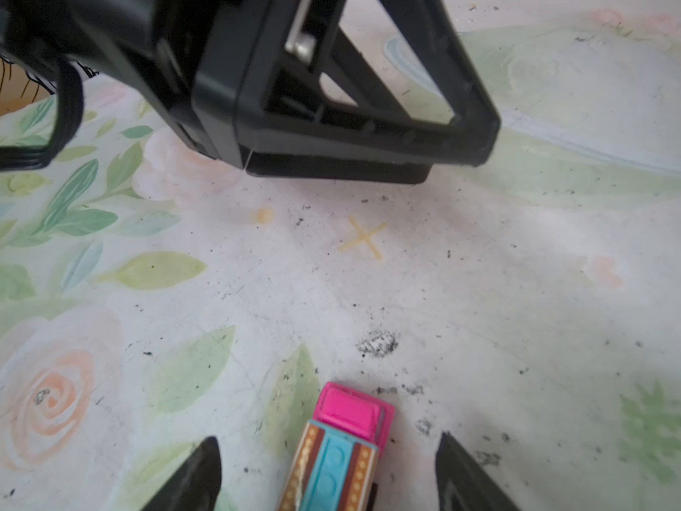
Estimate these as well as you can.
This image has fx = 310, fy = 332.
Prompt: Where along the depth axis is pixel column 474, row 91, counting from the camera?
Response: 10.0 cm

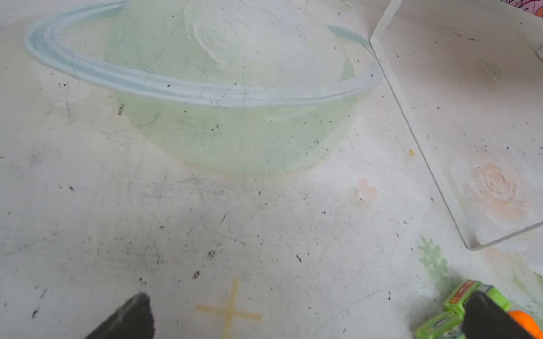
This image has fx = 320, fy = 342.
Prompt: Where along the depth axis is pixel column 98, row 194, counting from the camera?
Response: 18.6 cm

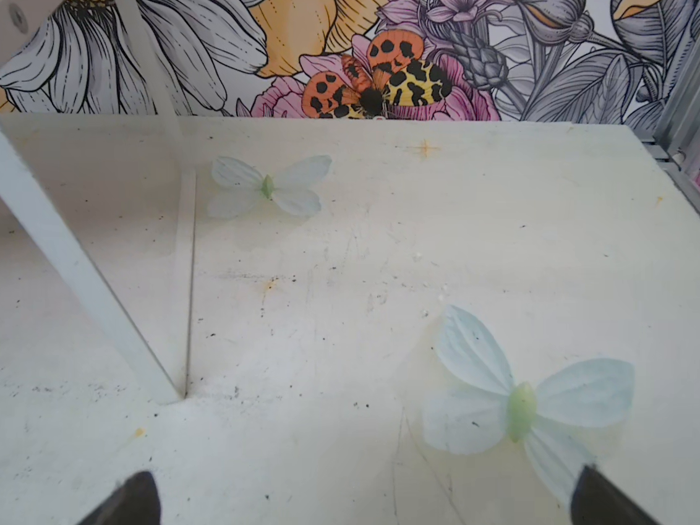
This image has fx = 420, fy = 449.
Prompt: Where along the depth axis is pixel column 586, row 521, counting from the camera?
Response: 8.4 cm

